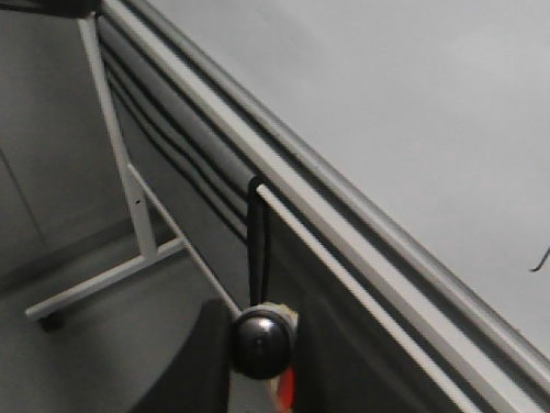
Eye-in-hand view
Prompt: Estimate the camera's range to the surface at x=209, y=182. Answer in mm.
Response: 635

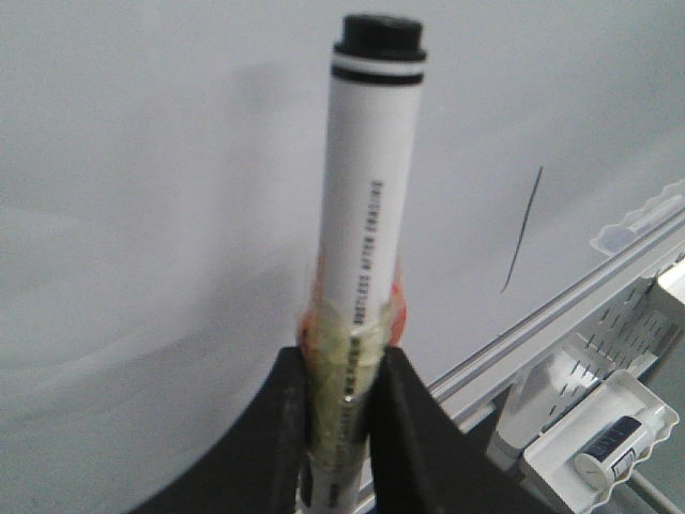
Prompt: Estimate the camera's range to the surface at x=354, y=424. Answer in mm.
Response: 99

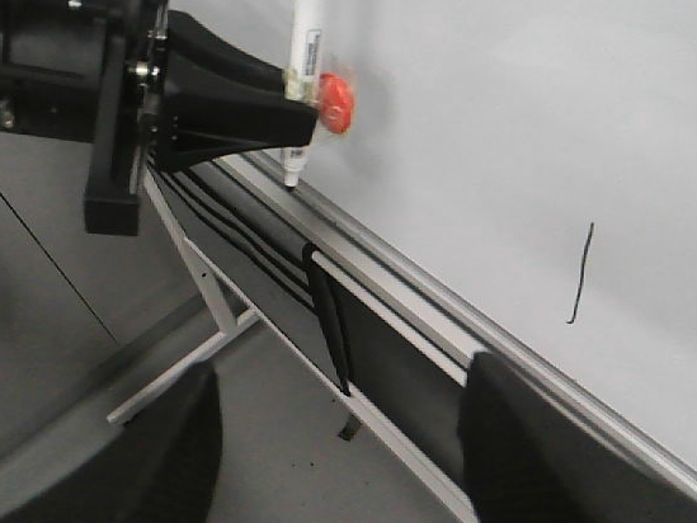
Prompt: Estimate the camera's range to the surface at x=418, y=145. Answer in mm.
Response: 325

